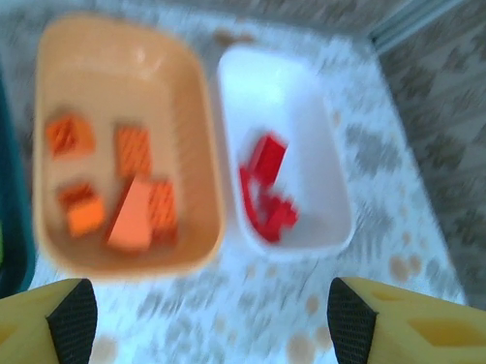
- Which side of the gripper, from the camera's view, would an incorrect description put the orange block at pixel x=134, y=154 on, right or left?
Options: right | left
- right
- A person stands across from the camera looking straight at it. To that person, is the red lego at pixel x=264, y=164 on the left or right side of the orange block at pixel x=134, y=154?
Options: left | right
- left
